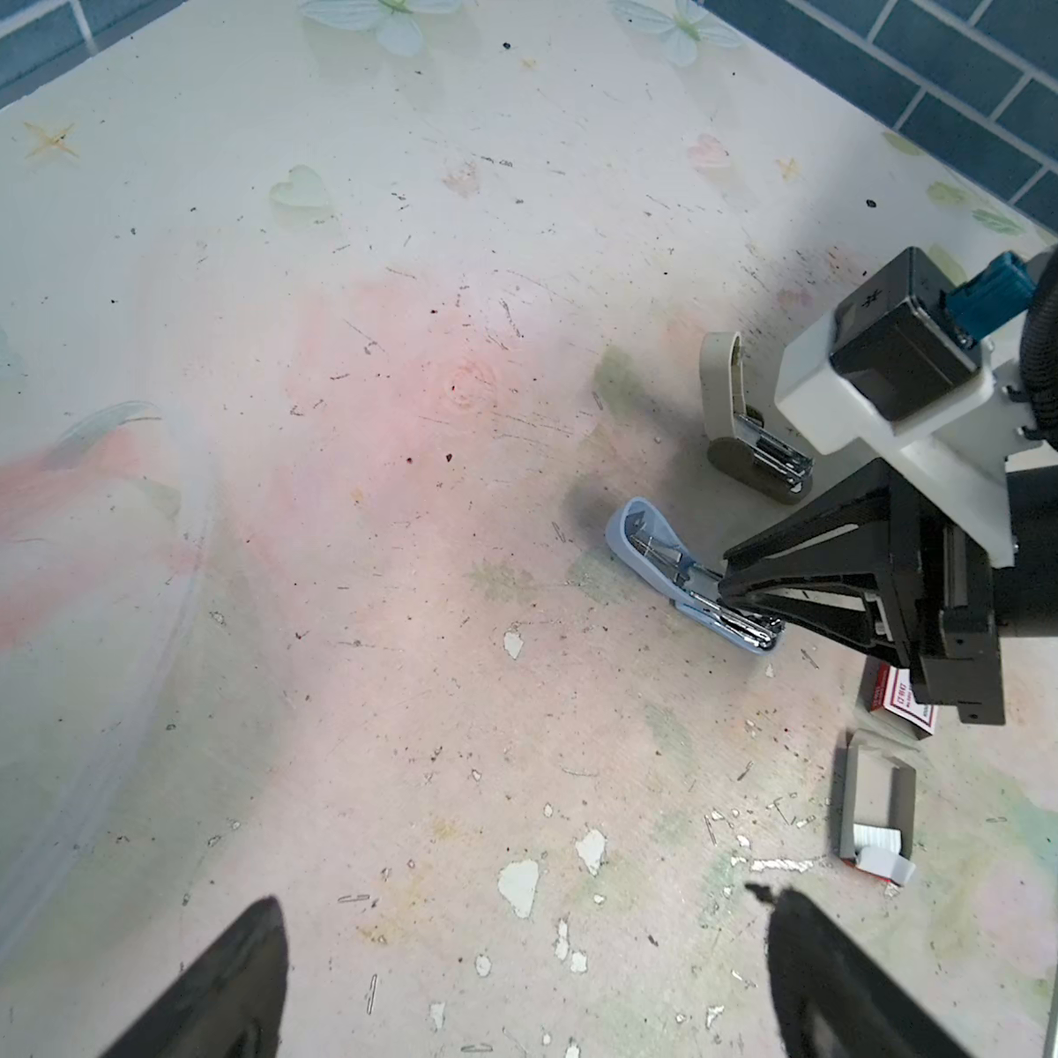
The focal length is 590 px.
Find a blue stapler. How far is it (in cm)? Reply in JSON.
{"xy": [653, 549], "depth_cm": 29.5}
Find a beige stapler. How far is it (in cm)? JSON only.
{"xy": [734, 404], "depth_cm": 31.5}
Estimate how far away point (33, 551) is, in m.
0.266
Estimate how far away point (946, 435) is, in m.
0.185
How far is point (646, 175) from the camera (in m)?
0.423
